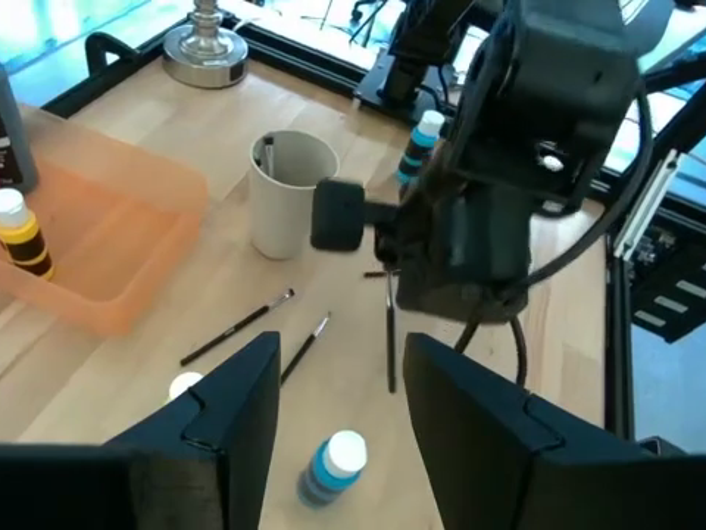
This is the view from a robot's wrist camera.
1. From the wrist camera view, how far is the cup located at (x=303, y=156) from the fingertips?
0.401 m
